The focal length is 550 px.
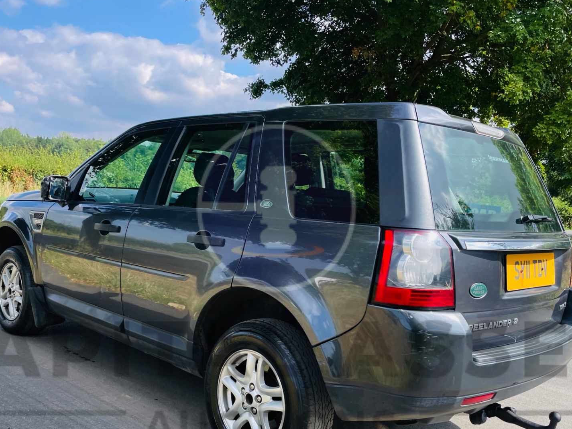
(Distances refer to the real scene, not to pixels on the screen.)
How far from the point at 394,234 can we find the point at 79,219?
8.58 ft

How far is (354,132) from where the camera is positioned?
9.14ft

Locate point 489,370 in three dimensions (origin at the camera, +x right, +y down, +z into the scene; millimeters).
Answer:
(923, 711, 2496)

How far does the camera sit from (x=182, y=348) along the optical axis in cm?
323

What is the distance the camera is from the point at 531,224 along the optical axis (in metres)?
3.03

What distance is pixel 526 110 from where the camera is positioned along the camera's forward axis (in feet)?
39.9

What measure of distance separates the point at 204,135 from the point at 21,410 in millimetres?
2078

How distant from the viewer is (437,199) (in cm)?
254

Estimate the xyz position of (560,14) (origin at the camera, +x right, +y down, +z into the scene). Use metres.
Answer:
(5.26, -3.82, 10.78)

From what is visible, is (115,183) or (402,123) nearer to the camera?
(402,123)

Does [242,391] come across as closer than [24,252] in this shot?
Yes

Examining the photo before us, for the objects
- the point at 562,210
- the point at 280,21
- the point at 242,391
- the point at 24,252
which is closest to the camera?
the point at 242,391

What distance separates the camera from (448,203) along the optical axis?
2576 mm

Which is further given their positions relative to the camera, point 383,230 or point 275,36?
point 275,36

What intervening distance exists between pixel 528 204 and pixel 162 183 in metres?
2.26

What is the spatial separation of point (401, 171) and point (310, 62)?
1197 cm

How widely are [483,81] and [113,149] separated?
36.4 feet

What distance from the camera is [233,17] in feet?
39.7

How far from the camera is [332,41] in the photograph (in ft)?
45.0

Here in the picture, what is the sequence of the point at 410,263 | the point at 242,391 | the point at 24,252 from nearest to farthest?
the point at 410,263 → the point at 242,391 → the point at 24,252

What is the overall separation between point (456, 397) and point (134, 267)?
210 centimetres

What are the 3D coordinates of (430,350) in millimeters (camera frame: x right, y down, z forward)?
(613, 582, 2333)

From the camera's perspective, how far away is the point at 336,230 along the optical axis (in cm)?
262
